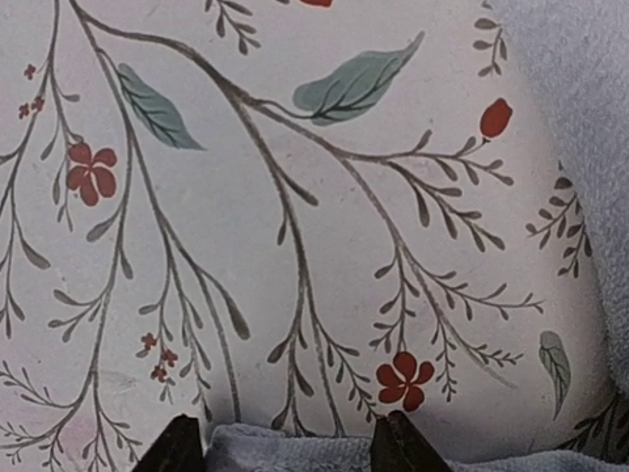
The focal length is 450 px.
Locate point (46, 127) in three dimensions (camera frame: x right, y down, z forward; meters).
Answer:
(-0.066, -0.026, 0.095)

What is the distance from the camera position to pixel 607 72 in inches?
3.23

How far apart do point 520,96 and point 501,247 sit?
3.4cm

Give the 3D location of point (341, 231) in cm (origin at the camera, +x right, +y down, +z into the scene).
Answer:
(0.6, -0.1, 9.5)

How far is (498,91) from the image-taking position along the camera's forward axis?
0.297ft

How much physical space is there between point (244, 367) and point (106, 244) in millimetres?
43

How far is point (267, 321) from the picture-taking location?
9.7 cm

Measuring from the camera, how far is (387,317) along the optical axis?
0.096 metres

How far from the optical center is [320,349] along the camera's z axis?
98 mm

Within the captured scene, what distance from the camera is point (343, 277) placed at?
0.315 feet

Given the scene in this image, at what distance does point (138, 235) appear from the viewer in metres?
0.096

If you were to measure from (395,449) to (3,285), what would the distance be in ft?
0.342

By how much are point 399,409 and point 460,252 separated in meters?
0.039

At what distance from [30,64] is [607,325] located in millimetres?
161

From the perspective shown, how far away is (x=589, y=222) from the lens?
9.1 centimetres

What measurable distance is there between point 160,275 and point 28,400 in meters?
0.060

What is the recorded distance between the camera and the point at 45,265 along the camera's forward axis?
0.098m

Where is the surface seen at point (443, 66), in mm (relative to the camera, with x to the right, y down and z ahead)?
(29, -37, 90)
